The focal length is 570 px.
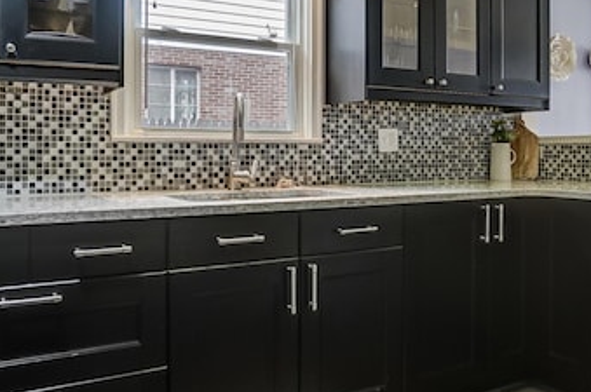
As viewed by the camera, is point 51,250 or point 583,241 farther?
point 583,241

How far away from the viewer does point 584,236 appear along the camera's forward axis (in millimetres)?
2484

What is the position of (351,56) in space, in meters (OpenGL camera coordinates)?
(0.27, 0.67, -2.66)

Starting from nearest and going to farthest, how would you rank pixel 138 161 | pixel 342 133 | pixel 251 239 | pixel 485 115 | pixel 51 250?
1. pixel 51 250
2. pixel 251 239
3. pixel 138 161
4. pixel 342 133
5. pixel 485 115

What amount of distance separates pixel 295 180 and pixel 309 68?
56 centimetres

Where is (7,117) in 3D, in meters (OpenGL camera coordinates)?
(-1.09, 0.30, -2.14)

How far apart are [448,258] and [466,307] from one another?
0.25 m

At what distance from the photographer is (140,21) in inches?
95.4

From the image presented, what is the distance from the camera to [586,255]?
248cm

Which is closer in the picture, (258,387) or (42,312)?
(42,312)

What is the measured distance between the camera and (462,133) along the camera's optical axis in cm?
338

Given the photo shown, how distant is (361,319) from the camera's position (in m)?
2.25

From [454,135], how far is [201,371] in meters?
2.12

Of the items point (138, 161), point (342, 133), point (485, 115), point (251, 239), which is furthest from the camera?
point (485, 115)

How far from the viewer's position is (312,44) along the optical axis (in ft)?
9.18

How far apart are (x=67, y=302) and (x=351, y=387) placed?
1119 mm

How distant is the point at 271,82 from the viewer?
2.78m

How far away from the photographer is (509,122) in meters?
3.55

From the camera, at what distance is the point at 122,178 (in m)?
2.39

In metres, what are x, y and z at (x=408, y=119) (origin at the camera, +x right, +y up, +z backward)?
(0.64, 0.44, -3.16)

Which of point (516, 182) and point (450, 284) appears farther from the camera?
point (516, 182)

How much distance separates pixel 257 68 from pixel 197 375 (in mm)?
1480

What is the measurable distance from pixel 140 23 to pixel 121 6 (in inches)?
14.7
